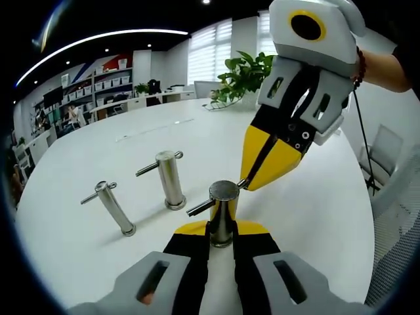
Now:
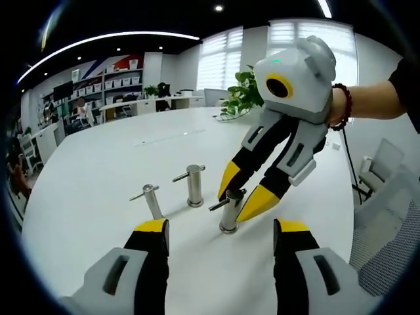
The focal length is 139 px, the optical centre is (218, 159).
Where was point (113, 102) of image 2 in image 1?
[104, 103]
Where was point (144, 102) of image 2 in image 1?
[135, 100]
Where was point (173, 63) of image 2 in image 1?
[162, 60]
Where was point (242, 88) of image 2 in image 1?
[233, 74]
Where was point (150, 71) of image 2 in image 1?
[140, 70]
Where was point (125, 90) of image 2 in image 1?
[115, 90]
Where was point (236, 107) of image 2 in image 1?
[227, 94]
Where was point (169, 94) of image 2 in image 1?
[160, 91]
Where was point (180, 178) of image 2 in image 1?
[146, 170]
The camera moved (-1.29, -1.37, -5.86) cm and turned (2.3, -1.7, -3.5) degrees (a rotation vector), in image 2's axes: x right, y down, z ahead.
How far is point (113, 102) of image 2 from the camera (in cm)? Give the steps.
In image 1: (104, 103)
Lens distortion: too large to triangulate
Estimated depth ~ 353.8 cm
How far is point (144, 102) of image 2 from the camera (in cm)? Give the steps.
In image 1: (135, 100)
Lens distortion: too large to triangulate
Estimated depth ~ 238.8 cm
